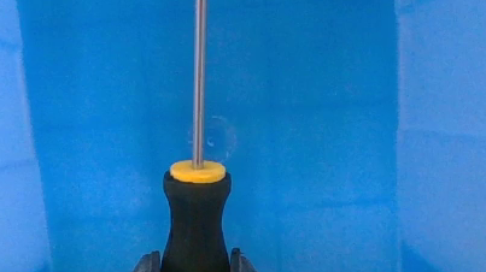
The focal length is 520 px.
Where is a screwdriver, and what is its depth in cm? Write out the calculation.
Position in the image: (195, 181)
Opposite edges: (164, 180), (229, 181)
Size in pixels = √((229 − 164)² + (181 − 180)²) = 65 px
Physical size ≈ 1.6 cm
Depth = focal length × physical size / size in pixels = 520 × 1.6 / 65 = 12.8 cm
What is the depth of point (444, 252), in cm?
14.7
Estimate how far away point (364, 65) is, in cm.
17.2
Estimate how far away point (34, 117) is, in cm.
18.2
